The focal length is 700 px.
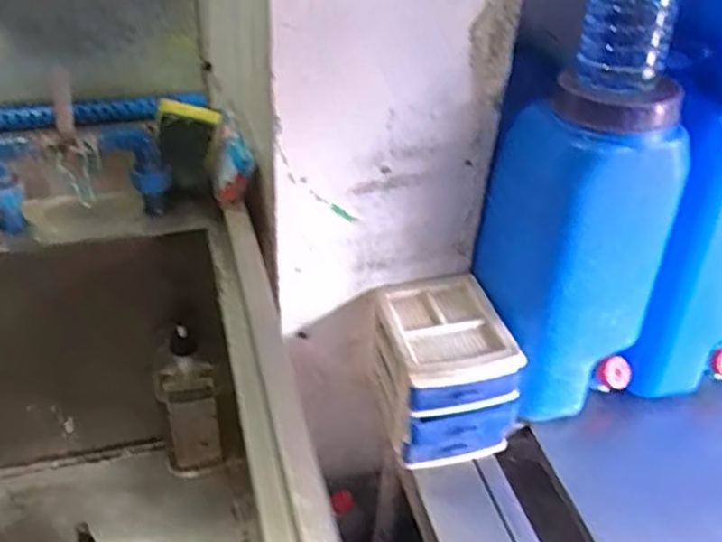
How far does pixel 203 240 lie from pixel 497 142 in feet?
1.227

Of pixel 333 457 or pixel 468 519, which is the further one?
pixel 333 457

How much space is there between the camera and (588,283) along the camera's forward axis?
2.594ft

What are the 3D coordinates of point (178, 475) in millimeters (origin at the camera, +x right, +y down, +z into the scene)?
(-269, 301, 1030)

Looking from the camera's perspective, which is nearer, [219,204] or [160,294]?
[219,204]

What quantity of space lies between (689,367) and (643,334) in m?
0.105

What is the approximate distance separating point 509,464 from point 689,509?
0.224 metres

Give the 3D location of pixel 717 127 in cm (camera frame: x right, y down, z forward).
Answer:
(38.6, -15.5, 75.8)

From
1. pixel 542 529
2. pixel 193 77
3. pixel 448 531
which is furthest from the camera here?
pixel 193 77

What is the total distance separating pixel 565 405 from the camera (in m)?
0.900

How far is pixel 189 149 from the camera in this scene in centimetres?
86.3

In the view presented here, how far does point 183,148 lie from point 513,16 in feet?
1.361

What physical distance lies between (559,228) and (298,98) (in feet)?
0.989

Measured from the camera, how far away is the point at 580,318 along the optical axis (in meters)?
0.816

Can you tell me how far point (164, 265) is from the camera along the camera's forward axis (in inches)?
35.59

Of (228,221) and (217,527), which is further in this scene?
(217,527)

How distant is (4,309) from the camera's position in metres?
0.899

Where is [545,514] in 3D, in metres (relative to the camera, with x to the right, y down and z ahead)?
(0.239, 0.316, 0.908)

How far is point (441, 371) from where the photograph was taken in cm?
77.9

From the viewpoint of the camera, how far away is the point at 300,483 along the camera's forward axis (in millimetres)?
538

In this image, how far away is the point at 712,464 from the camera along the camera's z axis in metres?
0.918

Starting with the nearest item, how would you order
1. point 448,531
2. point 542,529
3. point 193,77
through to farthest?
point 448,531 < point 542,529 < point 193,77

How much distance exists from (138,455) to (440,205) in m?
0.602
